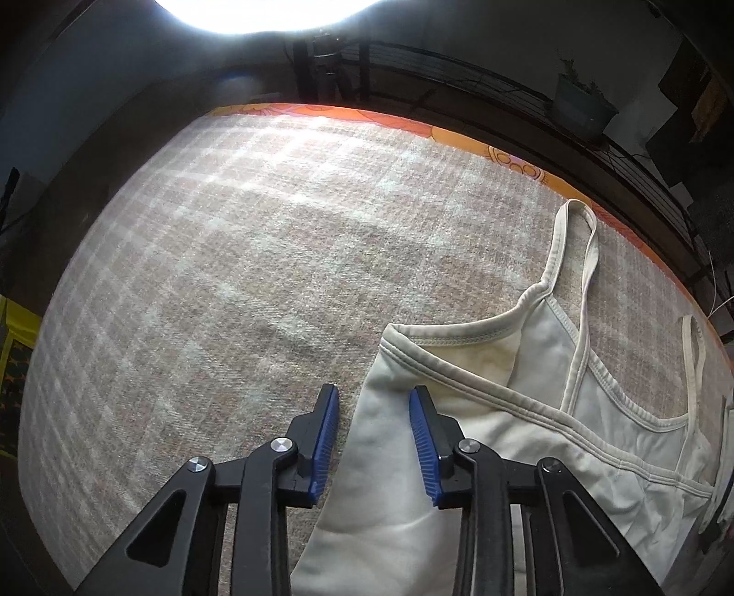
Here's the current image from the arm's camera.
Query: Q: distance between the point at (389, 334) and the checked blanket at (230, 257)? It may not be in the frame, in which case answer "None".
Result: 109 mm
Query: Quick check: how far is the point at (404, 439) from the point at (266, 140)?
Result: 251 mm
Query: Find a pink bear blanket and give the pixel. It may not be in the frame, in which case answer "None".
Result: None
